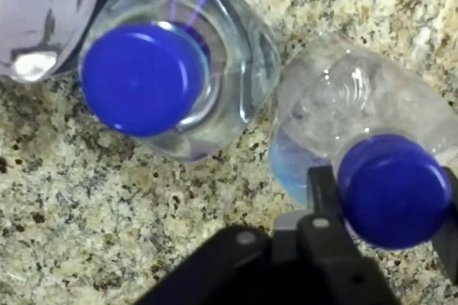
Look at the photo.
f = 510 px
Would a 4 cm slot accommodate the blue cap at pixel <392, 180> widthwise?
=> yes
What's the camera's distance to the blue-capped bottle at pixel <181, 57>? Answer in centimetres.
=> 13.4 cm
Could you estimate how far the blue cap at pixel <392, 180> is from the camera? Answer in centimetres.
=> 13.9 cm
